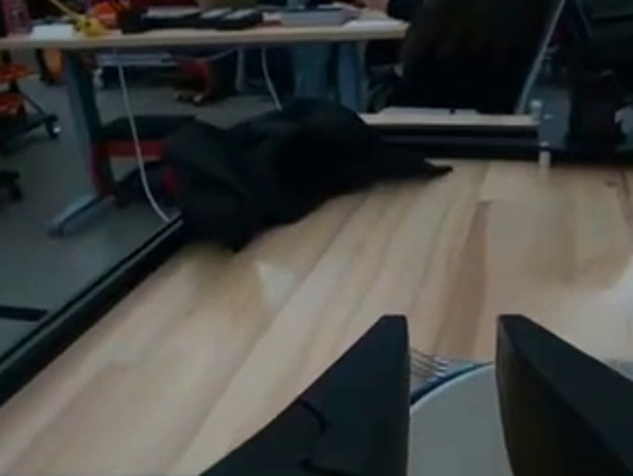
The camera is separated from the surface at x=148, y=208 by three hundred two centimetres.
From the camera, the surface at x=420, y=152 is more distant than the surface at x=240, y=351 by thirty-four centimetres.
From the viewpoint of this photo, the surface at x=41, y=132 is three hundred ninety-six centimetres away.
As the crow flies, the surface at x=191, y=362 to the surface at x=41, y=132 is three hundred eighty-five centimetres.
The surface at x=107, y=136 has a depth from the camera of three hundred sixteen centimetres.
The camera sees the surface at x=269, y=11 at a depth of two hundred seventy-two centimetres.
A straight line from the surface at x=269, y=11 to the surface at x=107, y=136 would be ninety-nine centimetres long.
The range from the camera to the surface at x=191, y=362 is forty-six centimetres.
